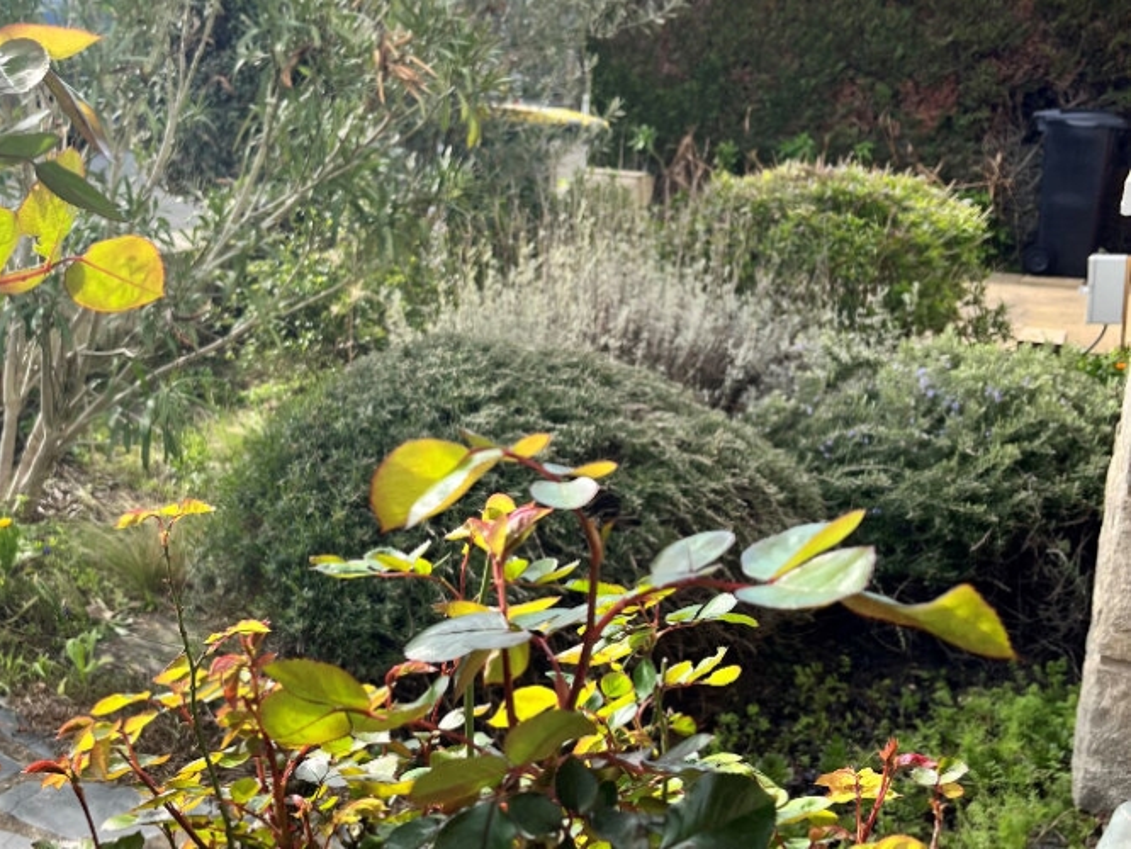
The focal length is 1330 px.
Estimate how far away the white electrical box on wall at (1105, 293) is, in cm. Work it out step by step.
Edges: (1109, 253), (1102, 325)
True span ~ 26.2 cm
Span in the image = sqrt((1109 - 1102)**2 + (325 - 253)**2) = 72 px
Depth = focal length * true span / span in the image = 1330 * 26.2 / 72 = 484.0 cm
